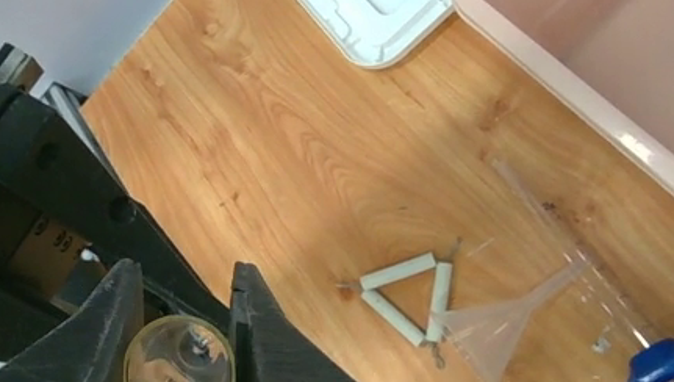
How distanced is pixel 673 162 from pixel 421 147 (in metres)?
0.22

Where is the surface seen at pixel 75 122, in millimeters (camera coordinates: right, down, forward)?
(-277, -73, 680)

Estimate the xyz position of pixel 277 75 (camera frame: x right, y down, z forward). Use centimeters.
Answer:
(-5.4, -10.1, 59.1)

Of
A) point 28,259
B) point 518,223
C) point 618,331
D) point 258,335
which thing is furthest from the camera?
point 518,223

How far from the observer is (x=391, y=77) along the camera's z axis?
545mm

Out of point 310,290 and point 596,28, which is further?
point 310,290

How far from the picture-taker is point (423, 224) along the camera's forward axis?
510 mm

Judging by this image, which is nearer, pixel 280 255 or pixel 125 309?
pixel 125 309

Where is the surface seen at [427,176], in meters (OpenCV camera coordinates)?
(0.064, -0.011, 0.516)

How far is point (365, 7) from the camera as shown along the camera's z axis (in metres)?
0.56

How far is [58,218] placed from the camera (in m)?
0.17

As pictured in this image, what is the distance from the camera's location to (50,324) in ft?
0.58

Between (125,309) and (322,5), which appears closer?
(125,309)

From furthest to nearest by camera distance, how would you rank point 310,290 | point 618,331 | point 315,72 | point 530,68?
point 315,72
point 310,290
point 618,331
point 530,68

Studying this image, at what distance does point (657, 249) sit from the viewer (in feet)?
1.47

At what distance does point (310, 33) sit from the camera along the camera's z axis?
585mm

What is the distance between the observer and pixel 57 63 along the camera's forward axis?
0.70 metres

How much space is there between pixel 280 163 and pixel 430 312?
0.18 metres

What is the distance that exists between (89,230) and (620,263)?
1.209ft

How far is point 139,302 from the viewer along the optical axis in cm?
10.9

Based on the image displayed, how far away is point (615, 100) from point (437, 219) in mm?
138

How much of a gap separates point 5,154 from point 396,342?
0.39 m

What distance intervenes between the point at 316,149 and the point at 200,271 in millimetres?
148
